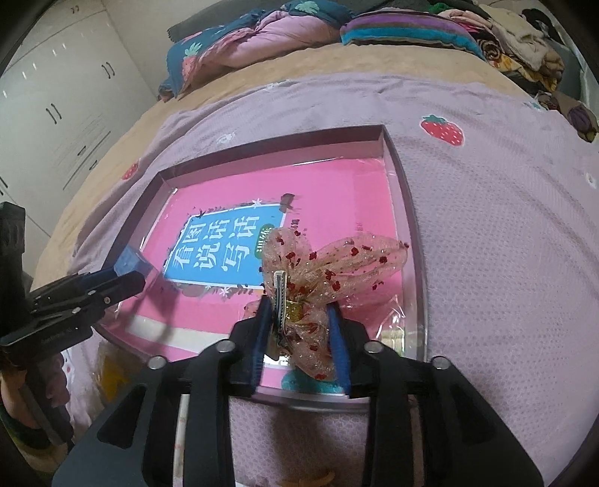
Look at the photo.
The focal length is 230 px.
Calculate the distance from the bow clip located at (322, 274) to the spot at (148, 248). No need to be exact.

23 centimetres

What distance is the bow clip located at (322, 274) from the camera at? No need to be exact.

13 centimetres

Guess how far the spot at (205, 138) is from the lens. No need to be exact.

35 centimetres

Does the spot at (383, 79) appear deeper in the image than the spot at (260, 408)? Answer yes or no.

yes

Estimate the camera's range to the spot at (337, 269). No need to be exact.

13 centimetres

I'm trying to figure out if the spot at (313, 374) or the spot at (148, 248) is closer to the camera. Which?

the spot at (313, 374)

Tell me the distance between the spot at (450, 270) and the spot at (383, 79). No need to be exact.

39 centimetres

